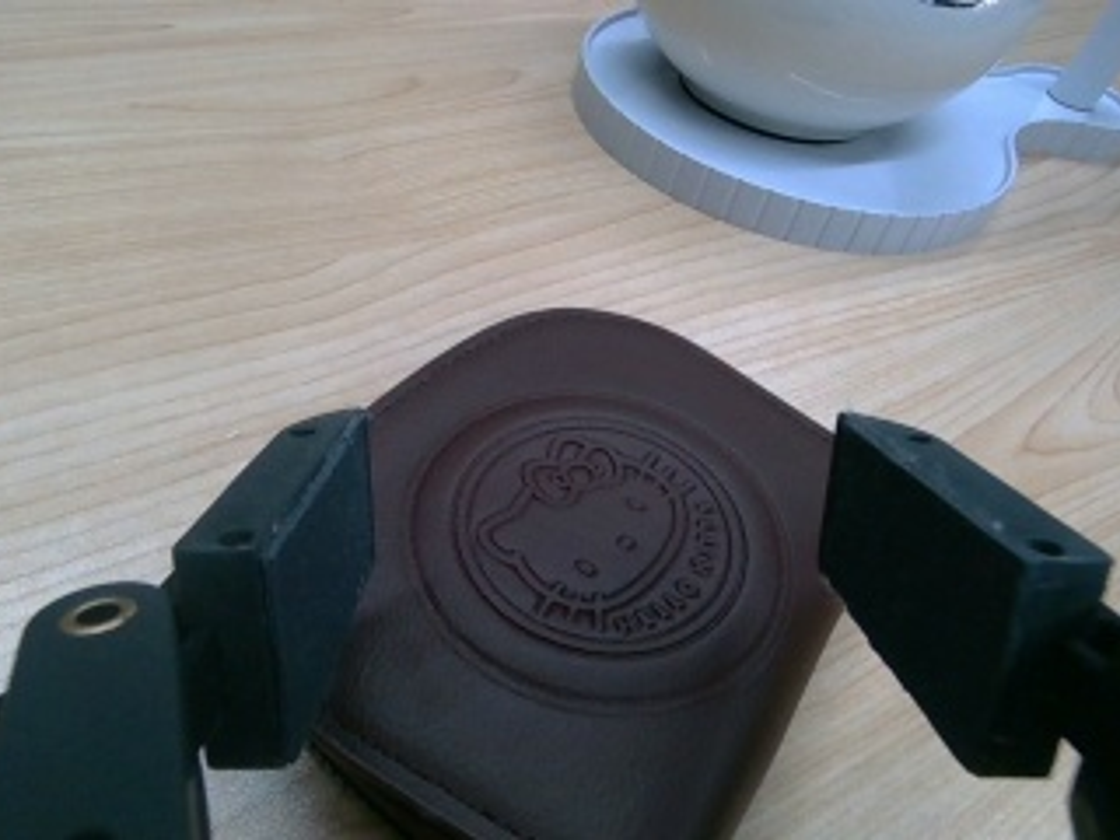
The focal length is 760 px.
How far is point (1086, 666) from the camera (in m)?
0.07
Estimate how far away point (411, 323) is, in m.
0.20
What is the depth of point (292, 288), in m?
0.20
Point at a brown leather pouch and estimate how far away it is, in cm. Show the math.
Location: (600, 607)
Endpoints: (379, 551), (828, 628)
Apparent span = sqrt((828 - 379)^2 + (628 - 551)^2) = 456 px
True span: about 7.4 cm
Distance from the camera = focal length * true span / apparent span = 760 * 7.4 / 456 = 12.3 cm
